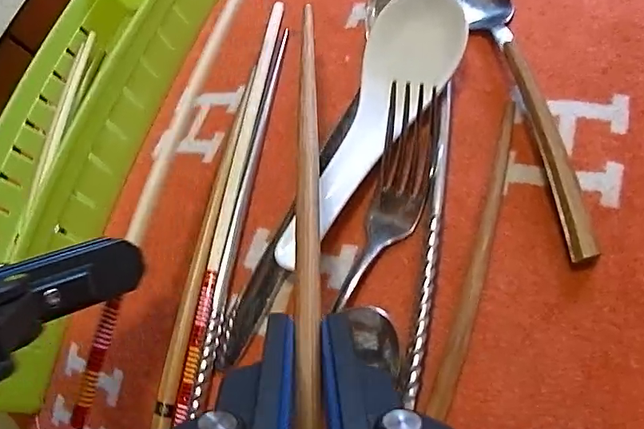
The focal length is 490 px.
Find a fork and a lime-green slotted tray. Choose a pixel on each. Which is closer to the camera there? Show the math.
Fork: pixel (403, 188), depth ≈ 17.4 cm
Lime-green slotted tray: pixel (145, 4), depth ≈ 24.3 cm
Compare the depths: 17.4 < 24.3
Answer: fork
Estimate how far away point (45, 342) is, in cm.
22.0
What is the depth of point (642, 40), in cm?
15.1
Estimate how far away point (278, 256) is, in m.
0.186
